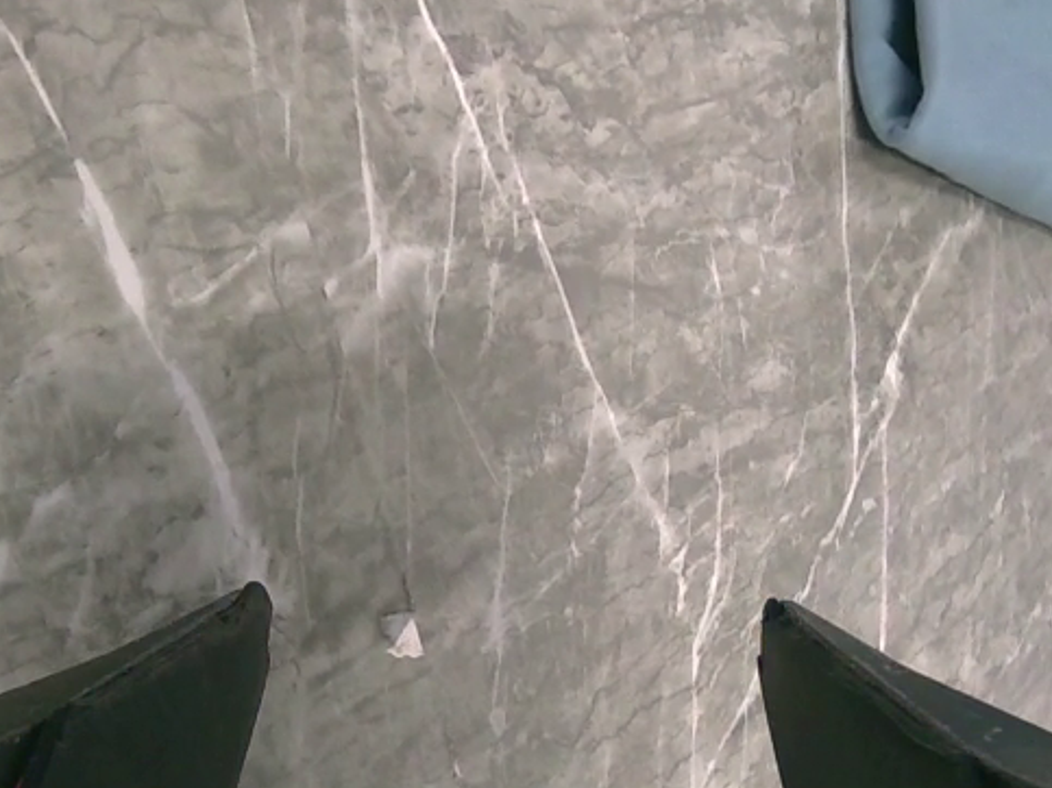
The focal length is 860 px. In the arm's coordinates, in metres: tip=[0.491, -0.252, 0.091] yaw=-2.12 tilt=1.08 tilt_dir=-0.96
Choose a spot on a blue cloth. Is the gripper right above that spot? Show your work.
Blue cloth: at (1050, 99)
Where the gripper would land: (345, 598)
Gap right in the picture ≈ 0.305 m
Gap up in the picture ≈ 0.217 m
Picture right, in the arm's axes = (cos(yaw), sin(yaw)) = (cos(-2.12), sin(-2.12)) = (-0.522, -0.853)
Picture up, in the arm's axes = (-sin(yaw), cos(yaw)) = (0.853, -0.522)
Move = gap right * picture right + gap up * picture up = 0.305 * (-0.522, -0.853) + 0.217 * (0.853, -0.522) = (0.026, -0.373) m
Goal = tip + move = (0.491, -0.252) + (0.026, -0.373) = (0.517, -0.625) m
Distance to move = sqrt(0.026^2 + (-0.373)^2) = 0.374 m
Lined up (within 0.02 m)? 0.374 >= 0.02, so no
